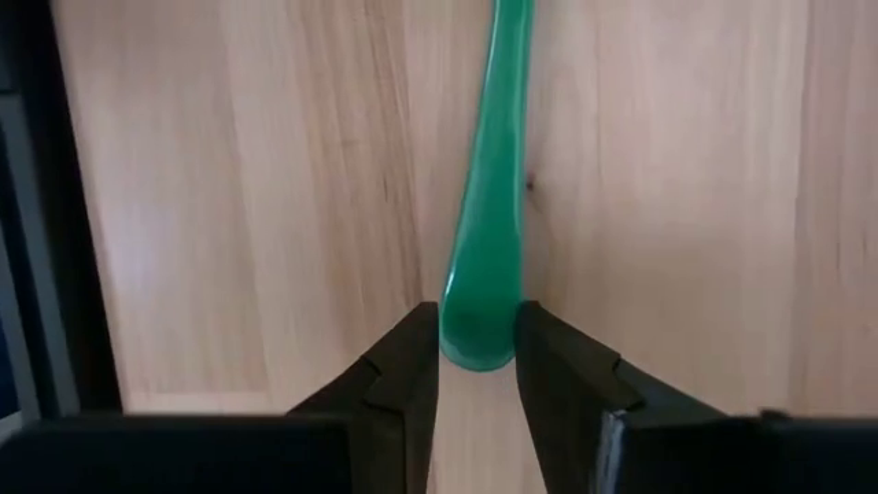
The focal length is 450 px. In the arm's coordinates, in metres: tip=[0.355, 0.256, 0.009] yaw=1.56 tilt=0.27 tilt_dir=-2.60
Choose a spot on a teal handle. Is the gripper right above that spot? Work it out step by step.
Teal handle: at (483, 286)
Where the gripper would land: (480, 317)
Offset right in the picture ≈ 0.000 m
Offset up in the picture ≈ 0.008 m
Picture right, in the arm's axes = (cos(yaw), sin(yaw)) = (cos(1.56), sin(1.56)) = (0.011, 1.000)
Picture up, in the arm's axes = (-sin(yaw), cos(yaw)) = (-1.000, 0.011)
Move = offset right × picture right + offset up × picture up = 0.000 × (0.011, 1.000) + 0.008 × (-1.000, 0.011) = (-0.008, 0.000) m
Goal = tip + move = (0.355, 0.256) + (-0.008, 0.000) = (0.347, 0.256) m
Length of the move = √((-0.008)² + 0.000²) = 0.008 m
Lined up (within 0.02 m)? 0.008 < 0.02, so yes
